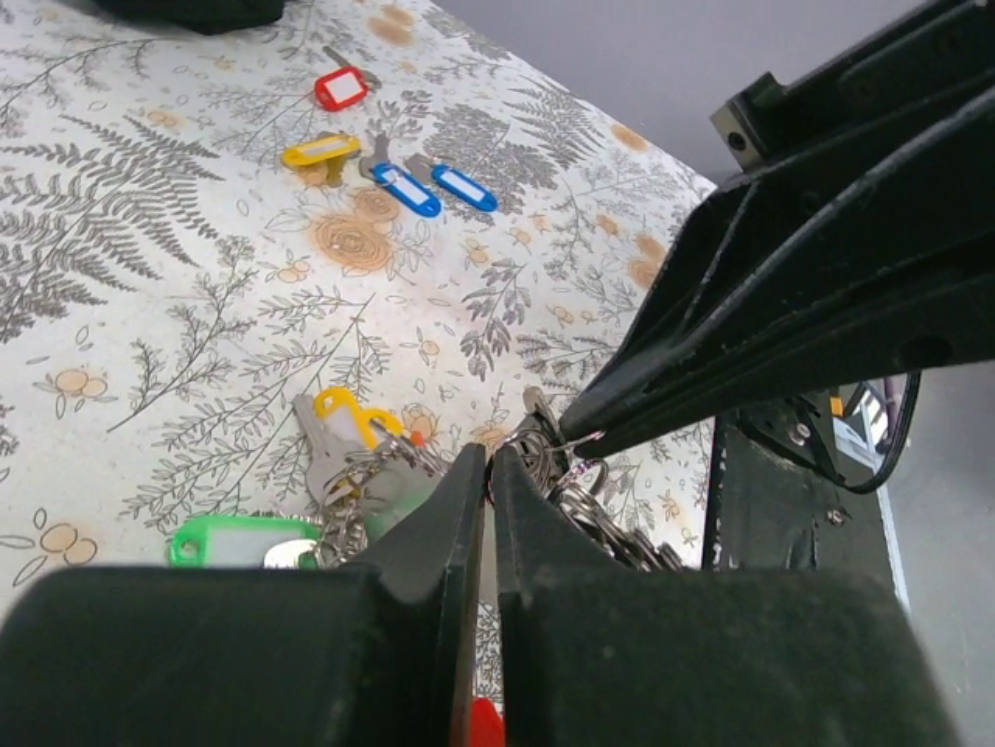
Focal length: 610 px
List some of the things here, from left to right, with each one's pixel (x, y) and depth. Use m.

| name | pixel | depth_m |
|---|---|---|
| green key tag | [213, 540] | 0.198 |
| silver key | [328, 464] | 0.234 |
| red key tag | [336, 91] | 0.394 |
| yellow key tag | [338, 145] | 0.353 |
| yellow key tag | [339, 410] | 0.250 |
| silver key | [380, 154] | 0.385 |
| blue key tag | [398, 182] | 0.369 |
| blue key tag | [451, 179] | 0.395 |

